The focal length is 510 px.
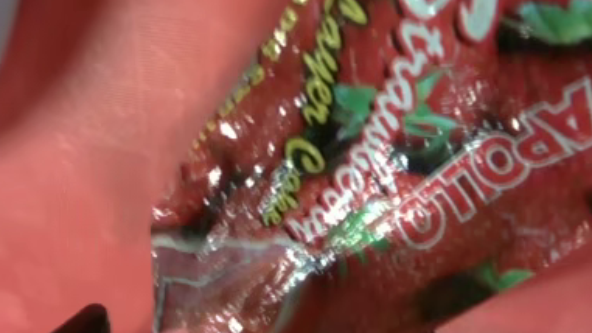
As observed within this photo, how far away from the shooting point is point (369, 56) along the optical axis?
0.065 m

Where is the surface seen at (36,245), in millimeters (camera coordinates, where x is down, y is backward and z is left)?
(18, -110, 59)

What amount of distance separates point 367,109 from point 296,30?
0.015 m

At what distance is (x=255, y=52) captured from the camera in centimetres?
7.6

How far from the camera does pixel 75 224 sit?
10.4 cm

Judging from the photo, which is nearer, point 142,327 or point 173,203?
point 173,203

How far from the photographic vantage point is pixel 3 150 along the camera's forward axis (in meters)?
0.097

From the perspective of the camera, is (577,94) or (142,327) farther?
(142,327)

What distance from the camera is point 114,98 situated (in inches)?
3.34

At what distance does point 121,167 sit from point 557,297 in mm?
79

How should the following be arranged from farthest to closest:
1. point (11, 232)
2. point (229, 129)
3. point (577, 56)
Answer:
point (11, 232), point (229, 129), point (577, 56)

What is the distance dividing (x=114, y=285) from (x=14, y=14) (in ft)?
0.203

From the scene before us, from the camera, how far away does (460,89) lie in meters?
0.063

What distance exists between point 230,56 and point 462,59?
0.034 m

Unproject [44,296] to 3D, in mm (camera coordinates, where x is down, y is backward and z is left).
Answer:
(32, -120, 62)

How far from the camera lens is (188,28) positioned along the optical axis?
75 millimetres

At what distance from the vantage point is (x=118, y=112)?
8.6 centimetres

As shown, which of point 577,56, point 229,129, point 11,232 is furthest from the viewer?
point 11,232

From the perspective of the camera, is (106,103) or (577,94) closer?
(577,94)

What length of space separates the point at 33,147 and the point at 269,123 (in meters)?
0.052

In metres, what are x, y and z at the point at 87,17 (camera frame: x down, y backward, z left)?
(-0.024, -0.078, 0.034)

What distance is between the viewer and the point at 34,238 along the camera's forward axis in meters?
0.109
